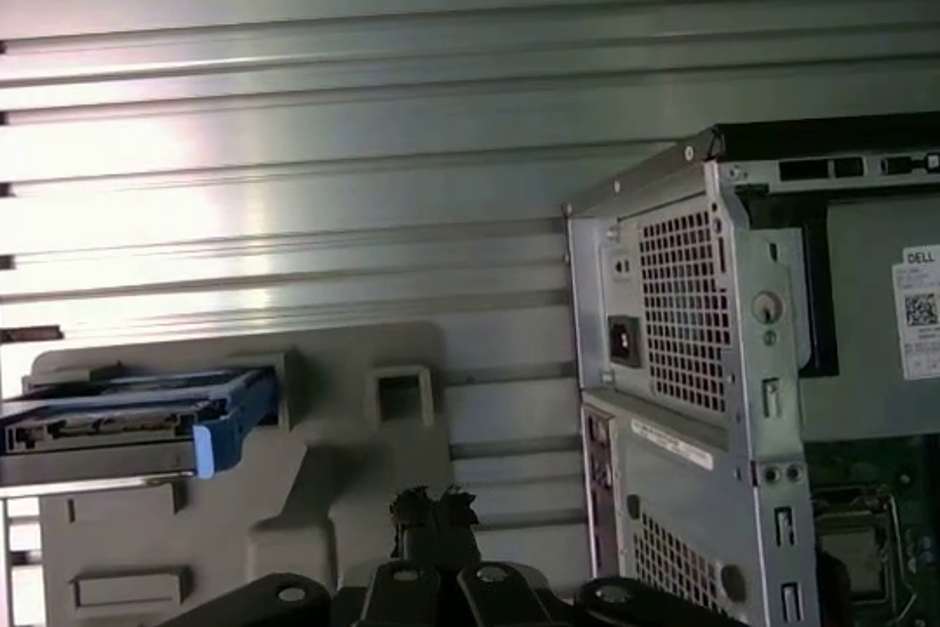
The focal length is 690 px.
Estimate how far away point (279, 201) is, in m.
0.376
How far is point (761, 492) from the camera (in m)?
0.201
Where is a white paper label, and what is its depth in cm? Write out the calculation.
Location: (918, 279)
Edges: (918, 248), (918, 378)
Size in pixels = 378 - 248 = 130 px
True size: about 4.2 cm
Depth = focal length * true size / size in pixels = 690 * 4.2 / 130 = 22.3 cm
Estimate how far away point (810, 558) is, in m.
0.201
